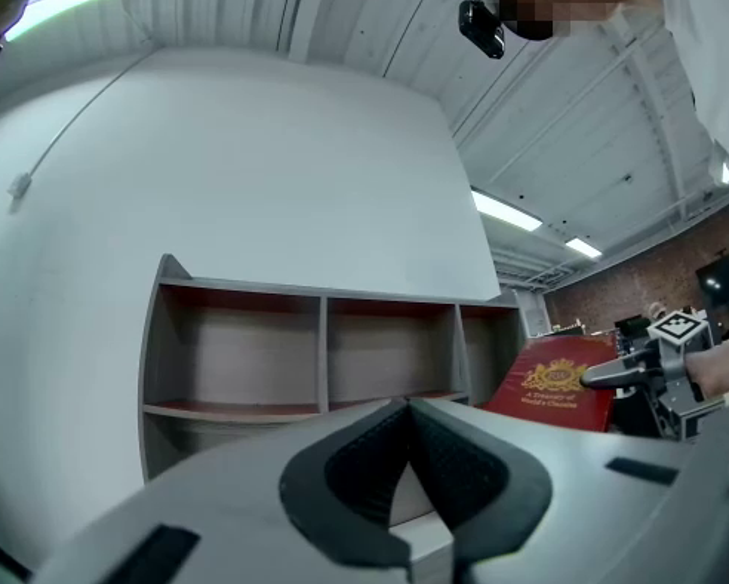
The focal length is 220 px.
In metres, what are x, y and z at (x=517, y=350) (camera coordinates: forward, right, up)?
(0.555, 0.447, -0.180)

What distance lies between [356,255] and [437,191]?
0.498m

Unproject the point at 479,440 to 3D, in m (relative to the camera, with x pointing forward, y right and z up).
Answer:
(0.060, 0.036, -0.050)

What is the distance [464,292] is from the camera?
2.262ft

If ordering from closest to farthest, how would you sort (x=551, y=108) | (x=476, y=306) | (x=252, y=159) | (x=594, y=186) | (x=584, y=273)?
(x=476, y=306) < (x=252, y=159) < (x=551, y=108) < (x=594, y=186) < (x=584, y=273)

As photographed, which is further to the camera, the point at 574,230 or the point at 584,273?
the point at 584,273

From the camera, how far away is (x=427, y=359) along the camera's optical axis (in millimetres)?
565

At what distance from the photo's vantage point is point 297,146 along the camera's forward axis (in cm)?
70.9

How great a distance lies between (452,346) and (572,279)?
5.469 meters

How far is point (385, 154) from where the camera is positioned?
82.7 cm

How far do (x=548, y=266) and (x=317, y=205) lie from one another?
4.830 m

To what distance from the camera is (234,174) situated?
60.2 centimetres

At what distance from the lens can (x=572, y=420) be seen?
0.169 metres

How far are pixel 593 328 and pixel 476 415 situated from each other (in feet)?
18.543

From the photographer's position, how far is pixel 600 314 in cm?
305.6

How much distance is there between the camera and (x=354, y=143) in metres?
0.799

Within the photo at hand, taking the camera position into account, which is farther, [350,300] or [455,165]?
[455,165]

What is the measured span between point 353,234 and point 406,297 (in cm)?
27.8

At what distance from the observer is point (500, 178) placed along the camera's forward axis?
194.0cm

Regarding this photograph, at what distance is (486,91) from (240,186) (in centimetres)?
180.9

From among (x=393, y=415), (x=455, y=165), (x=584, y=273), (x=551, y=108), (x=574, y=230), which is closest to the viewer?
(x=393, y=415)

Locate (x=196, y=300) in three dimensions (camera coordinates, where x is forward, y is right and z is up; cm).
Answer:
(41.9, -34.6, -1.8)

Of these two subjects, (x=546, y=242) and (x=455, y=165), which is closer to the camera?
(x=455, y=165)
